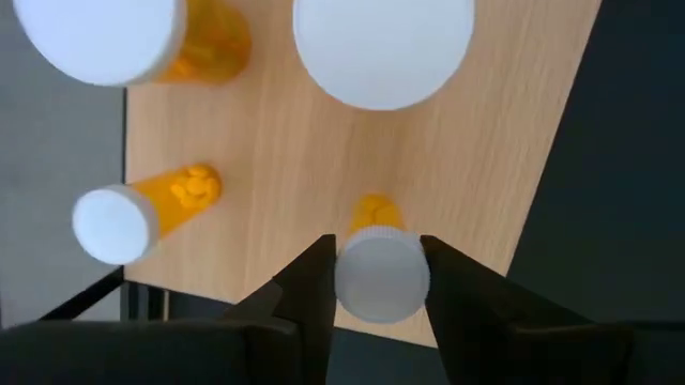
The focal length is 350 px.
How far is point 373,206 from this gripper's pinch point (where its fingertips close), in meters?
0.044

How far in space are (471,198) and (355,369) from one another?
0.499 feet

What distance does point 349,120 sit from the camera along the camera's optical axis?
15.9 centimetres

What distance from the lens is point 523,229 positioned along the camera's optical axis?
0.693 ft

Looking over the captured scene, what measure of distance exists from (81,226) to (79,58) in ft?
0.188

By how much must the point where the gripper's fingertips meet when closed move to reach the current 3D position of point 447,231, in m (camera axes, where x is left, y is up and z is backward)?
(-0.040, 0.002, -0.058)

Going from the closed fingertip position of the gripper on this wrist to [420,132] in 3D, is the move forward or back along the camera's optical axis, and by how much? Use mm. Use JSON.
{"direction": "forward", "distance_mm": 48}

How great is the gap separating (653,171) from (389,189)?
159 mm

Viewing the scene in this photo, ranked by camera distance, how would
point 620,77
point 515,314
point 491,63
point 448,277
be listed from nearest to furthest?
1. point 515,314
2. point 448,277
3. point 491,63
4. point 620,77

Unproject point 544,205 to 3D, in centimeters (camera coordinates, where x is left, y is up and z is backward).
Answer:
(-11.9, -0.6, -20.7)

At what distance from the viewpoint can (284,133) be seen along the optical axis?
0.534 ft

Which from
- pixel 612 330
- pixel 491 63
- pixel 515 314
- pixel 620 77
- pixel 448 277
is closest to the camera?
pixel 612 330

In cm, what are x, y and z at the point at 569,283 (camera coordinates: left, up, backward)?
(-14.2, -5.5, -21.7)

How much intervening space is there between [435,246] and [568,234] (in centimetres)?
15.9

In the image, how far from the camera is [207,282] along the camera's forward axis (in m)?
0.188

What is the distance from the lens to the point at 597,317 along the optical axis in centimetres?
22.0

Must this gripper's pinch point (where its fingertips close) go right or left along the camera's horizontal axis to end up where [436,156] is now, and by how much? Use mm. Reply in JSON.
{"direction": "right", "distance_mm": 32}

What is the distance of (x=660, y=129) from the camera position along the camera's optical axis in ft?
0.624

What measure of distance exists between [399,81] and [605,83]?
161 mm

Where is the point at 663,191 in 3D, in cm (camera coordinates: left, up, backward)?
(-18.3, 0.2, -19.8)

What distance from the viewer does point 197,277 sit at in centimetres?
18.7

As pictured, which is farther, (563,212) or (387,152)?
(563,212)

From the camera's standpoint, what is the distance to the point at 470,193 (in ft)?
0.533

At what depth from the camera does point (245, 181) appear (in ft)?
0.559

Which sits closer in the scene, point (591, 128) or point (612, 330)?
point (612, 330)

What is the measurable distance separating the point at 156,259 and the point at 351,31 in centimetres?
16.1

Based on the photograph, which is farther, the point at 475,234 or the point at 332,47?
the point at 475,234
